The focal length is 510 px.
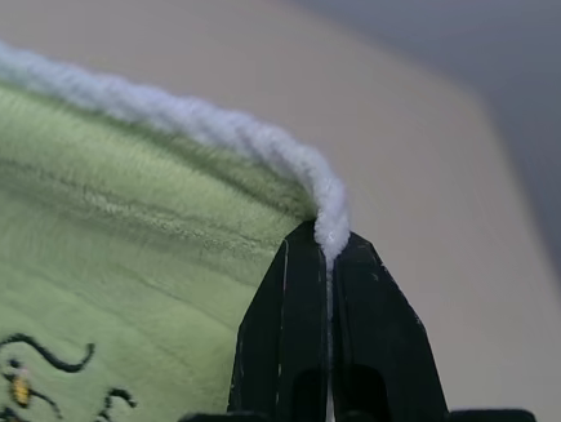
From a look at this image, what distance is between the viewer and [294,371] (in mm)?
80

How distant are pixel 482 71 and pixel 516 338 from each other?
2.854 ft

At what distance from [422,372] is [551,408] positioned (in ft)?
1.33

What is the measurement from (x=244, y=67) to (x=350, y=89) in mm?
167

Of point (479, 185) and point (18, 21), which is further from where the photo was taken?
point (479, 185)

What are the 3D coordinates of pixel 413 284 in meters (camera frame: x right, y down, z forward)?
(0.116, 0.064, 0.448)

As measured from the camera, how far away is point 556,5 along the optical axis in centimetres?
103.9

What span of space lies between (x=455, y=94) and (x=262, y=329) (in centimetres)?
88.2

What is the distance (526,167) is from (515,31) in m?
0.41

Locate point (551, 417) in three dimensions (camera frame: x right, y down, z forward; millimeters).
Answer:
(211, 161, 402)

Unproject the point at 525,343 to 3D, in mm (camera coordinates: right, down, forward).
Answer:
(216, 117, 454)

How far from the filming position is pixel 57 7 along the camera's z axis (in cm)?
52.4

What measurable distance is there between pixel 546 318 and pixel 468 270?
0.09m

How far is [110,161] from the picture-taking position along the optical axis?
173 mm

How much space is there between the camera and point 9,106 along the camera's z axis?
174mm

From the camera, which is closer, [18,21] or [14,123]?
[14,123]

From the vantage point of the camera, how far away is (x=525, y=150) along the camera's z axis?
4.366 feet

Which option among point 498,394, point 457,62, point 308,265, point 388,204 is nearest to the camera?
point 308,265

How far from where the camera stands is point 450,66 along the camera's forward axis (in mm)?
1157

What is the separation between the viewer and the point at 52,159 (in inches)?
6.96

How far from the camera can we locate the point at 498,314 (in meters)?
0.47

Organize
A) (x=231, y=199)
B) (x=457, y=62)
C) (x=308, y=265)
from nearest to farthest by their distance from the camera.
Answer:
(x=308, y=265) < (x=231, y=199) < (x=457, y=62)

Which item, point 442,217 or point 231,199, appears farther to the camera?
point 442,217
